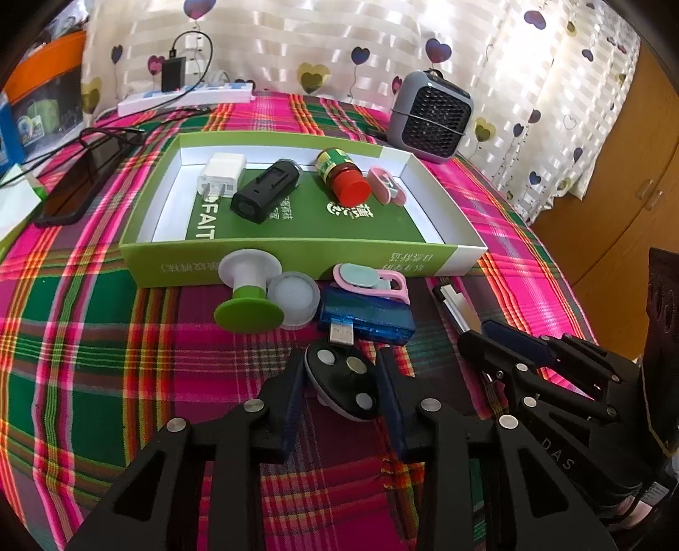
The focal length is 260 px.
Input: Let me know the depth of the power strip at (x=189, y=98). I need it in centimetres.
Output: about 29.6 cm
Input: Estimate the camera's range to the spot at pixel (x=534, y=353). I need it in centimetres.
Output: about 13.1 cm
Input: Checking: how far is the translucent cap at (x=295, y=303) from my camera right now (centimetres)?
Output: about 12.7 cm
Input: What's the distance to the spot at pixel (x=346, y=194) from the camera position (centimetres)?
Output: about 19.4 cm
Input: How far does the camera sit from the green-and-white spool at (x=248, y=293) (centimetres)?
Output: about 11.4 cm
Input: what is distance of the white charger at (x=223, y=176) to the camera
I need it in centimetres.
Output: about 16.6 cm
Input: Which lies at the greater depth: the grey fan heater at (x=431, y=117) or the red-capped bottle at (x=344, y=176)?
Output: the grey fan heater
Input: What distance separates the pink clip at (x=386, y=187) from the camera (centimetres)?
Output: about 21.7 cm
